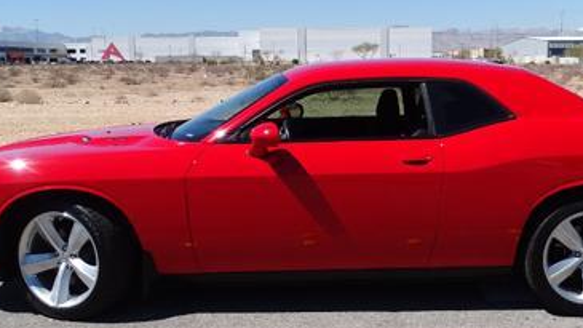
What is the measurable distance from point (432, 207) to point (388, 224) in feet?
0.89

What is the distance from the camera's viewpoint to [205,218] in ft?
14.4

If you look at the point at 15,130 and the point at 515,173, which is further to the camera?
the point at 15,130

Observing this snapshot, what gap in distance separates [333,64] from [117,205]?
1576mm

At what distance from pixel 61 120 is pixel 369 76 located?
1875 cm

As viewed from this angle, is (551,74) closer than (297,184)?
No

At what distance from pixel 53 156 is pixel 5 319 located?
107 cm

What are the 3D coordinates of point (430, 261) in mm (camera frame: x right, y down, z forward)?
(829, 581, 4435)

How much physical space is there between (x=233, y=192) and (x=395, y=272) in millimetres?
1075

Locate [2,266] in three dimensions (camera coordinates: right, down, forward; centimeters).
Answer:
(-172, 62, 467)

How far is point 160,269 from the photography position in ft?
14.9

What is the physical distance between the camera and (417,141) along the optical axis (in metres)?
4.38

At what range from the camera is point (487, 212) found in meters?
4.32

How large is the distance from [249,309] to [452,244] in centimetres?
135

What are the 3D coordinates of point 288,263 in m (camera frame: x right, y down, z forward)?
(-0.02, 0.58, 4.45)

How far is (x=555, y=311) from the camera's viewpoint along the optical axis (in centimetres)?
443

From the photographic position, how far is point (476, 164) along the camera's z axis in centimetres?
428

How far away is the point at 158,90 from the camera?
43251mm

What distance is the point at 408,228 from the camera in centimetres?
435

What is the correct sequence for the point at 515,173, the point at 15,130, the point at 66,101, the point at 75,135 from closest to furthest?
the point at 515,173
the point at 75,135
the point at 15,130
the point at 66,101

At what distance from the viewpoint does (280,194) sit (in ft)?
14.2

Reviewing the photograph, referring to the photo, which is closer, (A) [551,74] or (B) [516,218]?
(B) [516,218]

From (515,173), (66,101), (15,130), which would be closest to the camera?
(515,173)
